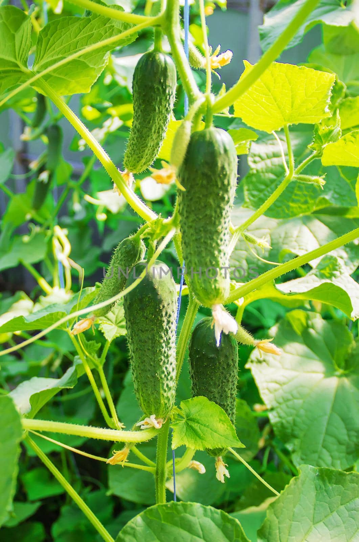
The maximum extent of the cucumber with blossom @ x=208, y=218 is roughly 11.2 cm.
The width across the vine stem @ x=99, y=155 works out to 0.6 cm.
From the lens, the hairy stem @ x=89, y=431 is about 42.4 cm away.
